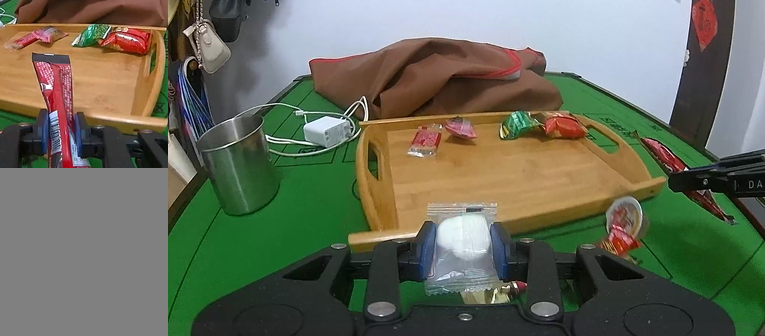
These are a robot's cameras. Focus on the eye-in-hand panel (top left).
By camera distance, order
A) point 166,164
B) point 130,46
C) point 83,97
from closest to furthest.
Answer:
1. point 166,164
2. point 83,97
3. point 130,46

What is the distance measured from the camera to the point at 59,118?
0.133 metres

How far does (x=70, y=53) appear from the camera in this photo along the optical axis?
387 millimetres

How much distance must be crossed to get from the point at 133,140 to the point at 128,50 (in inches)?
11.06

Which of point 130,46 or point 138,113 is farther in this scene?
point 130,46

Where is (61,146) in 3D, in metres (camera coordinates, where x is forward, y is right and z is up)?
(0.118, -0.012, -0.035)

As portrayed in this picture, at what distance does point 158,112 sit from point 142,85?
1.61 inches

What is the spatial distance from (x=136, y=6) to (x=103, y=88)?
0.664 ft

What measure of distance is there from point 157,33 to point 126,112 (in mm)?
169

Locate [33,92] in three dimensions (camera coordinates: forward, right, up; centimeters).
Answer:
(30.7, -7.3, -1.3)

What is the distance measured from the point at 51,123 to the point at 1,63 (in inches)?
11.56

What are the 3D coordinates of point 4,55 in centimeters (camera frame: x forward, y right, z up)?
(41.1, -15.8, 5.5)

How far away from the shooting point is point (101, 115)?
234mm

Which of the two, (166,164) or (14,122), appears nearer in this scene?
(166,164)

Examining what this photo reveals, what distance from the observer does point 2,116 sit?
0.285m

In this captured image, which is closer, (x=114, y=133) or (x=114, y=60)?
(x=114, y=133)

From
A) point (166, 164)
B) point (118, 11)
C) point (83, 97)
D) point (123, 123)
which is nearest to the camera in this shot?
point (166, 164)

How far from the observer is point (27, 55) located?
1.311ft

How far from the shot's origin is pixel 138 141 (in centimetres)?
9.4

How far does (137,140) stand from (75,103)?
19.0 centimetres

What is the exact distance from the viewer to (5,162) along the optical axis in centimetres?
6.5

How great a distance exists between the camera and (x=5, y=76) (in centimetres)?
35.0

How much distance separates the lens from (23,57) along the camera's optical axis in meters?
0.396
